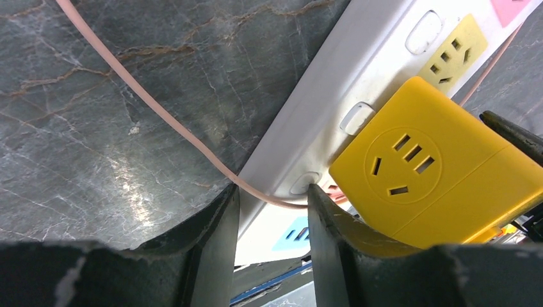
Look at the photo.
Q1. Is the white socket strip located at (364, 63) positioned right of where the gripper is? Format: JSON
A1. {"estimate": true}

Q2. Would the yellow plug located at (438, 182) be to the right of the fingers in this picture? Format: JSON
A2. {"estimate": true}

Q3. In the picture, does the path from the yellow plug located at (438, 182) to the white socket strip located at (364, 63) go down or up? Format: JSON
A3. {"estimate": "up"}

